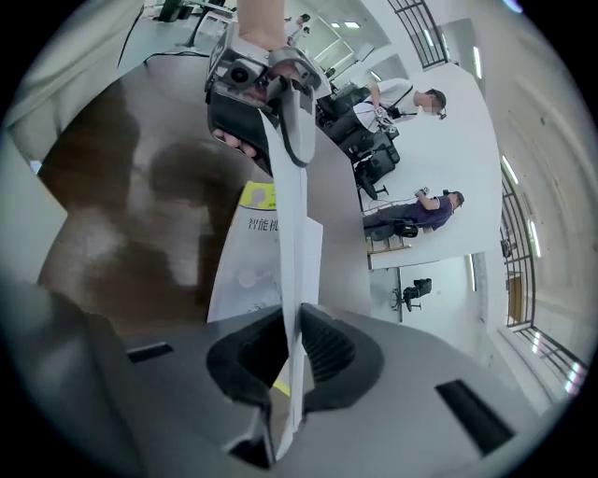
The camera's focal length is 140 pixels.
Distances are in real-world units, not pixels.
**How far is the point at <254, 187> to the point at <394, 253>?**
8.1 ft.

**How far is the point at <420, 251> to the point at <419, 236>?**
0.8 ft.

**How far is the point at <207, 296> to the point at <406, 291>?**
15.6 ft.

